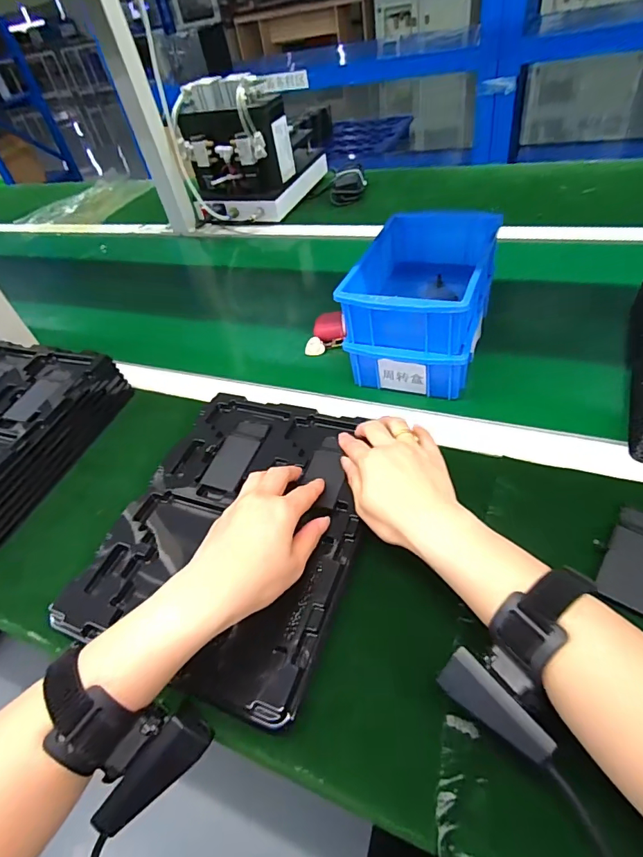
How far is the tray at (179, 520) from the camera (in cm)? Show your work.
Opposite edges: (316, 410), (183, 692)
Physical size ≈ 28.1 cm
Size in pixels = √((316 - 183)² + (692 - 410)²) = 312 px
Focal length ≈ 460 px
Distance = focal length · physical size / size in pixels = 460 · 28.1 / 312 = 41.4 cm
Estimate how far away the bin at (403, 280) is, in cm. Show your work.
Opposite edges: (333, 293), (490, 291)
Physical size ≈ 17.9 cm
Size in pixels = √((490 - 333)² + (293 - 291)²) = 157 px
Distance = focal length · physical size / size in pixels = 460 · 17.9 / 157 = 52.4 cm
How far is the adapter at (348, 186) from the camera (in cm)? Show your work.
Opposite edges: (329, 186), (367, 186)
Physical size ≈ 7.9 cm
Size in pixels = 367 - 329 = 38 px
Distance = focal length · physical size / size in pixels = 460 · 7.9 / 38 = 95.6 cm
